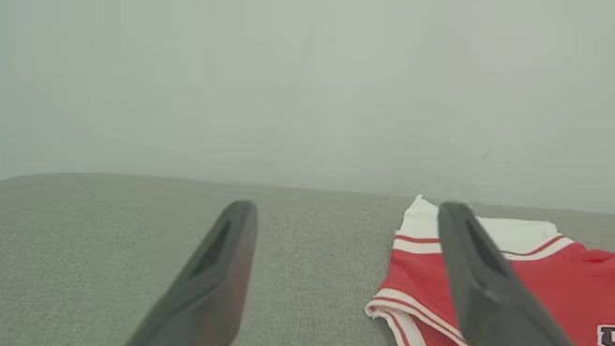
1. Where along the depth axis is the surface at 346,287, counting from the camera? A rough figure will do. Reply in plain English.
The camera is 0.32 metres from the surface at 346,287.
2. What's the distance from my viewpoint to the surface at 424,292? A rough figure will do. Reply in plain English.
Looks like 0.31 metres.
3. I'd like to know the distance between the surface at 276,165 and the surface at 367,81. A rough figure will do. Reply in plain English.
Close to 0.17 metres.
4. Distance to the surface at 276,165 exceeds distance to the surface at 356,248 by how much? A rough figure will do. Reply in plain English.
About 0.29 metres further away.
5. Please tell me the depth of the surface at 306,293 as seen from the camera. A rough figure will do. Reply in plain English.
0.31 metres, roughly.
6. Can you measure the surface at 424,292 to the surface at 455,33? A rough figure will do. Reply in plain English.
Estimated: 0.40 metres.
